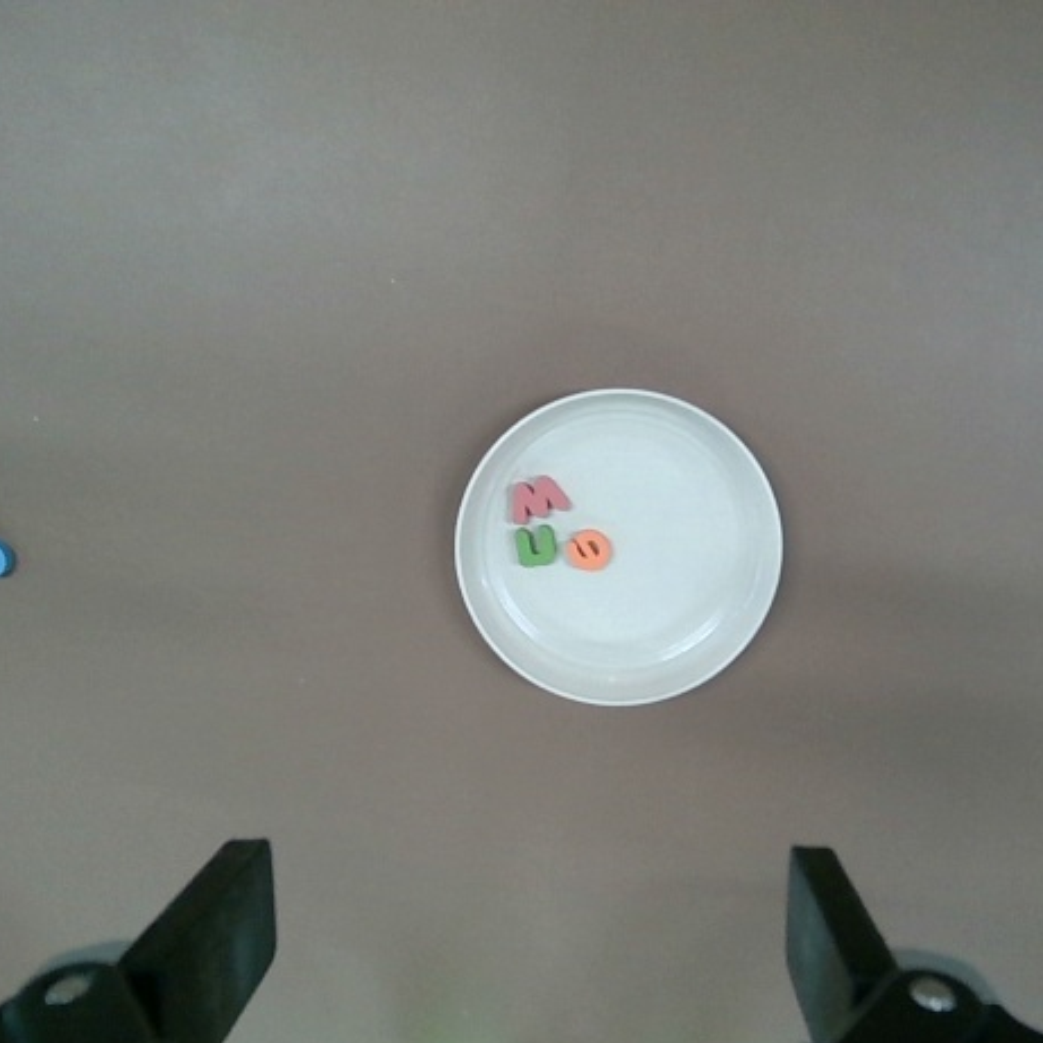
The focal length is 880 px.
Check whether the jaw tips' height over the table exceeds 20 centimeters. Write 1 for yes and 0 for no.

1

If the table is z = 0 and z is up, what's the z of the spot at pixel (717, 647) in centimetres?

It's 1.6 centimeters up.

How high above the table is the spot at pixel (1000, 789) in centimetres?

It's 0.0 centimeters up.

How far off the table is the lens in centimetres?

The camera is at 54.0 centimeters.

